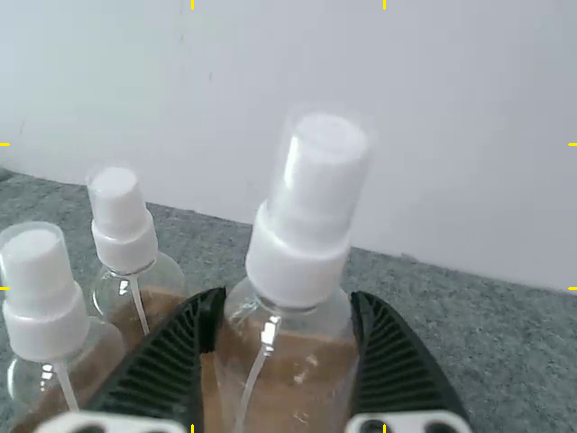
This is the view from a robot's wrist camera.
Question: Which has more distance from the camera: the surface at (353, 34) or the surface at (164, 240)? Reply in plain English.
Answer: The farther one is the surface at (164, 240).

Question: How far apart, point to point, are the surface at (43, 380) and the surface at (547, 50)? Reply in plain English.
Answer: Somewhere around 31.6 centimetres.

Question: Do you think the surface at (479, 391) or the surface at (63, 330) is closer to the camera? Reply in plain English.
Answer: It's the surface at (63, 330).

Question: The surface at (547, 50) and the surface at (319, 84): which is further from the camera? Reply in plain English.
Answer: The surface at (319, 84) lies farther out.

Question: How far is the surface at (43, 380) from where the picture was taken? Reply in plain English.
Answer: Looks like 14.4 centimetres.

